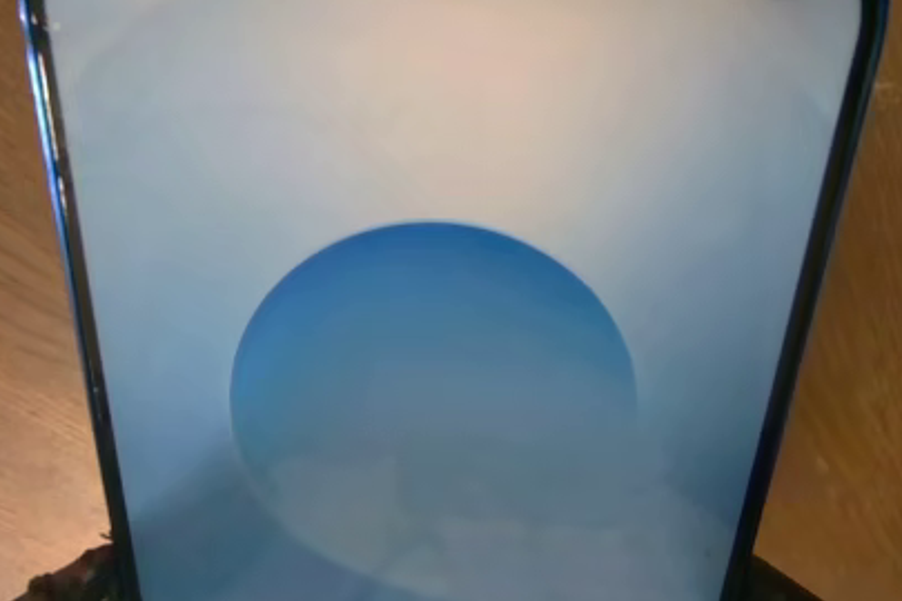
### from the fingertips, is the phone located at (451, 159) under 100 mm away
Yes

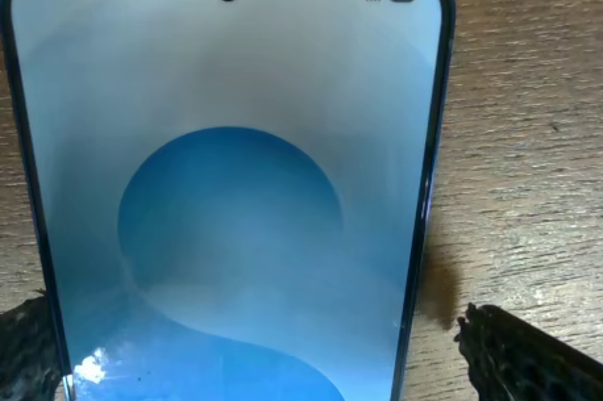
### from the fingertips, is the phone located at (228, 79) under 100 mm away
Yes

